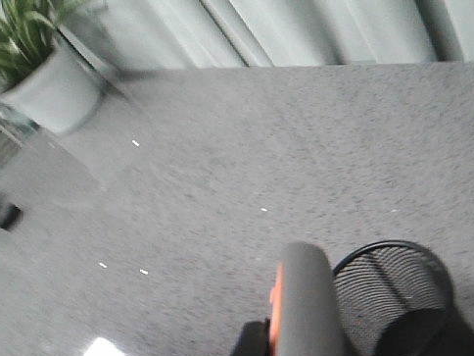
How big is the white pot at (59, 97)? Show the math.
True size ≈ 14.4 cm
Edge pixels: (31, 118), (86, 71)
Size in pixels = √((86 - 31)² + (118 - 71)²) = 72 px
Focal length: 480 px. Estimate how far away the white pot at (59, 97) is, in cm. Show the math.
Distance = focal length × true size / size in pixels = 480 × 14.4 / 72 = 96.0 cm
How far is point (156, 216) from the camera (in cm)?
65.9
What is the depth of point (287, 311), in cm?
7.7
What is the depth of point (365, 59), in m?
0.64
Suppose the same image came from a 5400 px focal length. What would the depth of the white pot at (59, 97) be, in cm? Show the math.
Distance = focal length × true size / size in pixels = 5400 × 14.4 / 72 = 1080.0 cm
